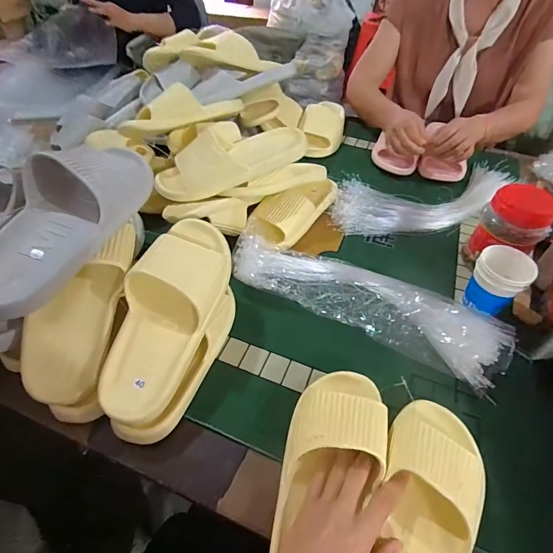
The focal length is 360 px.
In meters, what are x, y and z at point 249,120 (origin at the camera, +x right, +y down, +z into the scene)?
(-0.061, -0.354, 0.822)

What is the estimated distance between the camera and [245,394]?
18.19 inches

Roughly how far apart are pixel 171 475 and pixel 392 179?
739mm

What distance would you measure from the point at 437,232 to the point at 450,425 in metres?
0.41

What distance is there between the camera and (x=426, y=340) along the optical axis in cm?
51.1

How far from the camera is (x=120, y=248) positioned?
44.4 cm

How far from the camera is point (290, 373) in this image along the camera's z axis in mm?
486

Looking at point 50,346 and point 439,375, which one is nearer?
point 50,346

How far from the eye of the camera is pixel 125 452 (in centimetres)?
41.7

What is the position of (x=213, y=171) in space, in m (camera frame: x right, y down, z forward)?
(-0.102, -0.171, 0.590)

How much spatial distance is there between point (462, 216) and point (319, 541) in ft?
2.10

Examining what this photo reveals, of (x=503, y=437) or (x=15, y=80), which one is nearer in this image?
(x=503, y=437)

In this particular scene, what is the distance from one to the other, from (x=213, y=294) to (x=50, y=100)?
116.9 cm

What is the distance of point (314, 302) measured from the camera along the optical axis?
547mm

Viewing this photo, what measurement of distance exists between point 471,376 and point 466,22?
2.986 feet

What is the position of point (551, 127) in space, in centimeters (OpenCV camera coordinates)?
(89.3, -48.5, 117.6)

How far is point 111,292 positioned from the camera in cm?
45.9

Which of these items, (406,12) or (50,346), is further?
(406,12)

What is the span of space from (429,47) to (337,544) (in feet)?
3.72

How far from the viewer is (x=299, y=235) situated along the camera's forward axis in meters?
0.66

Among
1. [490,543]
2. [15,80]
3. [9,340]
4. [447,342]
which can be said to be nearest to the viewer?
[490,543]

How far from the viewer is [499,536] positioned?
371 millimetres

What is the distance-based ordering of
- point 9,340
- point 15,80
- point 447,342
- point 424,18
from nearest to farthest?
1. point 9,340
2. point 447,342
3. point 424,18
4. point 15,80
